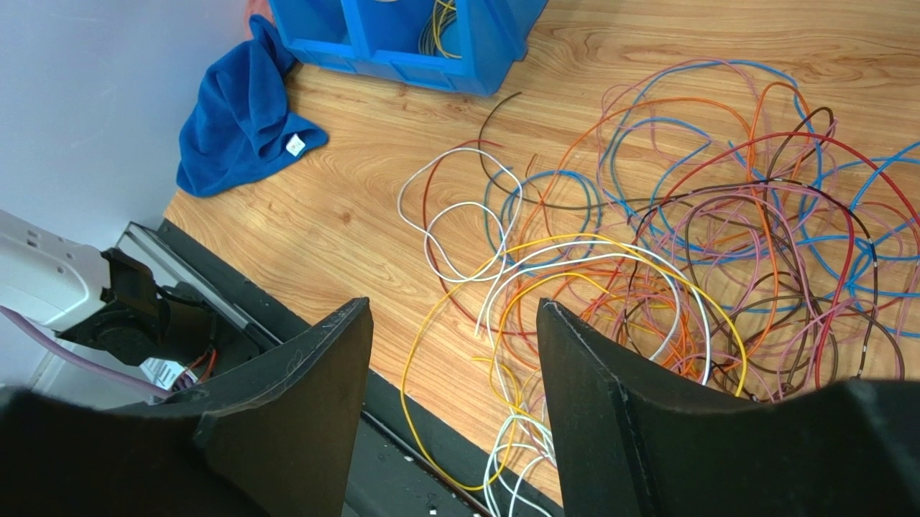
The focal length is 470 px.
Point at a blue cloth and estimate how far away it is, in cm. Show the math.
Pixel: (241, 128)
Edge pixels: (209, 67), (264, 178)
Size in the image = sqrt((264 - 209)**2 + (178 - 67)**2) = 124 px
Real size ~ 16.8 cm
Depth = focal length * real size / size in the image = 470 * 16.8 / 124 = 63.7 cm
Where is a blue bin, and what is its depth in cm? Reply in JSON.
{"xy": [353, 36], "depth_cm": 48.7}
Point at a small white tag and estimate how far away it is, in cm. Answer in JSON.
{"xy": [295, 146], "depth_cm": 56.8}
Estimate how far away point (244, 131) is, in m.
0.616
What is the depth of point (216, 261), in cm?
59.8
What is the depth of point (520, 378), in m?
0.361
